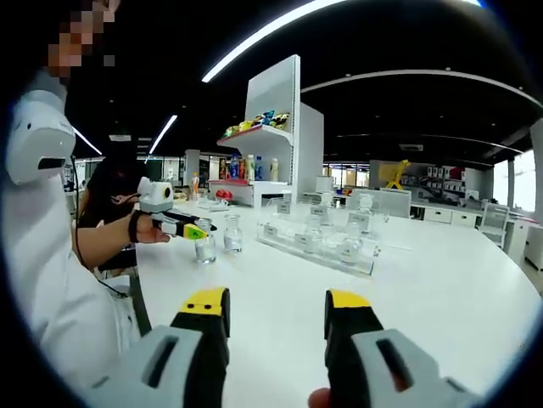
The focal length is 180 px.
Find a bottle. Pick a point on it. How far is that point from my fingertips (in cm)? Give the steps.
Where the fingertips would meet: pixel (294, 278), depth: about 12.8 cm
Bottle: pixel (232, 233), depth: about 41.0 cm
Forward = object depth - fingertip depth = 41.0 - 12.8 = 28.2 cm
Right of the fingertips: about -12.1 cm
Down from the fingertips: about 1.1 cm
Total distance = sqrt(forward^2 + right^2 + down^2) = sqrt(28.2^2 + (-12.1)^2 + 1.1^2) = 30.7 cm
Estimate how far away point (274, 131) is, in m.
1.15
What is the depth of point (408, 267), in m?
0.32
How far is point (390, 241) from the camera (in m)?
0.51
